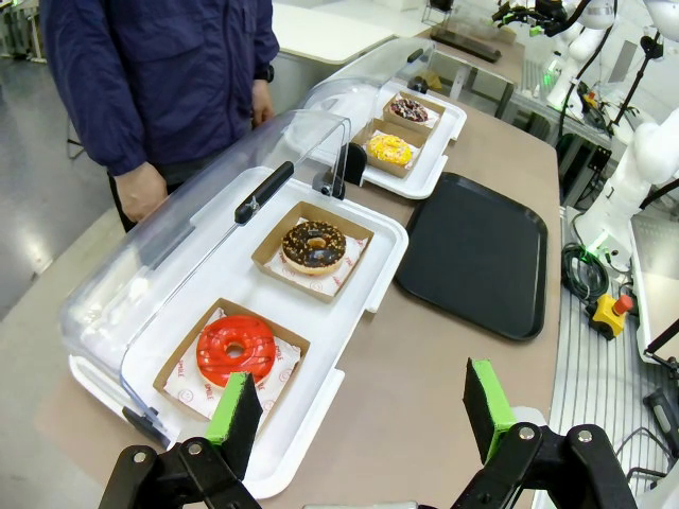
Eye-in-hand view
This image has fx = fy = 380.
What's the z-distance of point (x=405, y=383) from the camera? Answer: 46.5 centimeters.
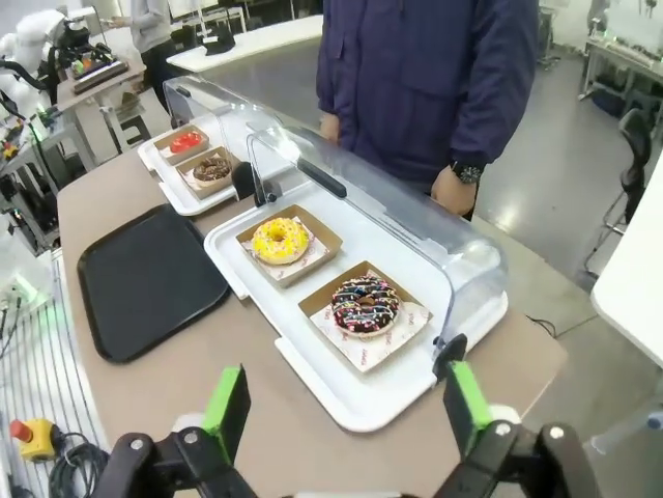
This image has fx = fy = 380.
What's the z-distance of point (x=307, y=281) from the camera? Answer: 58.7 centimeters.
